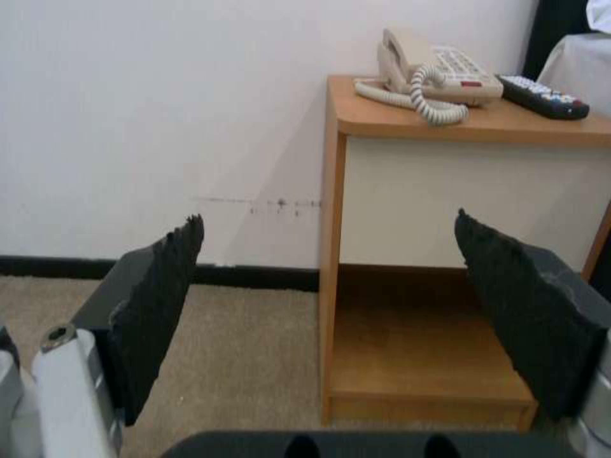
From this vantage point, how far off is the wooden nightstand near <445, 124>? Answer in cm. Format: JSON
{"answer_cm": 39.9}

depth of the surface at <543, 147>
Answer in cm. Format: JSON
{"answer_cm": 41.4}

Find the real distance, not the image one, between the wooden nightstand near <445, 124> and the surface at <388, 116>. Answer in cm. Format: JSON
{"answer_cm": 7.3}

Depth of the surface at <557, 271> from the viewer? Answer in cm. Format: JSON
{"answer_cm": 8.7}

